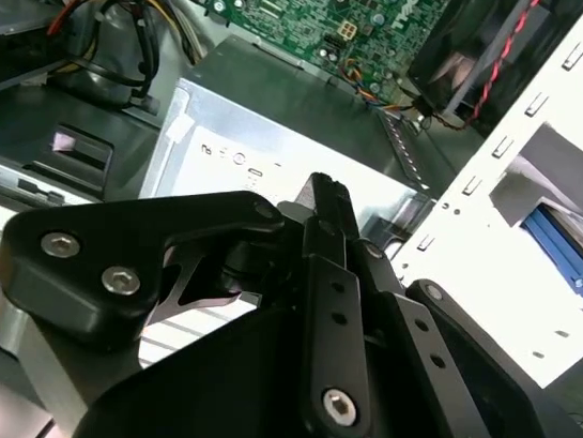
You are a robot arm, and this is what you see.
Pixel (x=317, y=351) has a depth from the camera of seventy-two millimetres.
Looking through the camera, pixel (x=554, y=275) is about four hundred forty-four millimetres away.
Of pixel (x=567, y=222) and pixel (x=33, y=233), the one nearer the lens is pixel (x=33, y=233).
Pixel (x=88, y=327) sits sixty-nine millimetres from the camera.
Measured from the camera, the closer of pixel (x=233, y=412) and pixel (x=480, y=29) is pixel (x=233, y=412).
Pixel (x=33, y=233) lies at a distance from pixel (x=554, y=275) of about four hundred ninety-five millimetres.
